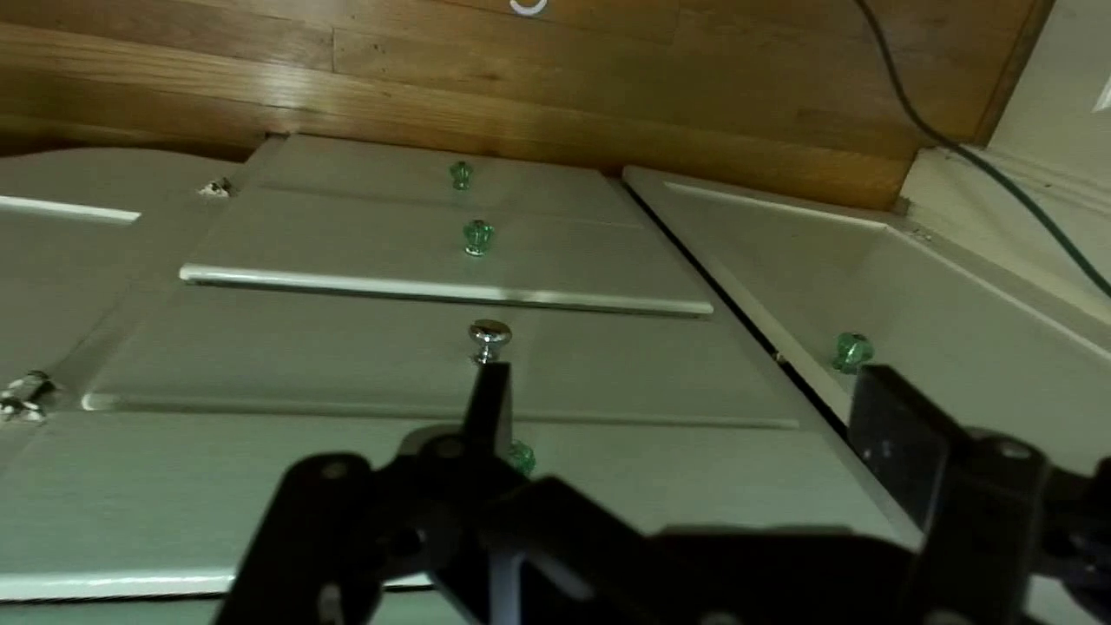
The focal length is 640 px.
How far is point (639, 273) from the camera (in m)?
0.645
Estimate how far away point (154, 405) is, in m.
0.364
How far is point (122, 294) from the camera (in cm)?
46.5
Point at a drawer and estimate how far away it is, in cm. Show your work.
Location: (240, 350)
Opposite edges: (121, 347), (774, 364)
Apparent size = √((774 − 121)² + (364 − 347)²) = 653 px
Actual size ≈ 47.5 cm
Depth = focal length × actual size ÷ apparent size = 640 × 47.5 ÷ 653 = 46.6 cm
